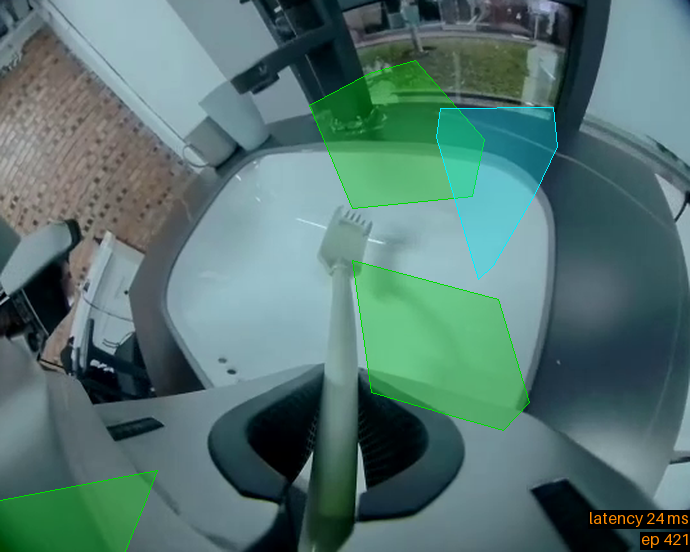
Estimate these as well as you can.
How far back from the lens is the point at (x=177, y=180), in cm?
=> approximately 153.9 cm
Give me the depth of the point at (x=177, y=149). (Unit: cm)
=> approximately 132.5 cm
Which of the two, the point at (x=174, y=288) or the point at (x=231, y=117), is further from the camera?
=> the point at (x=174, y=288)
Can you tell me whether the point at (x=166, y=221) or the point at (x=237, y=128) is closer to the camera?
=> the point at (x=237, y=128)
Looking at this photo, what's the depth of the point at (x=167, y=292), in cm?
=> approximately 28.0 cm
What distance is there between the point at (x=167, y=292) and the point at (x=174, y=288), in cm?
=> approximately 1.7 cm
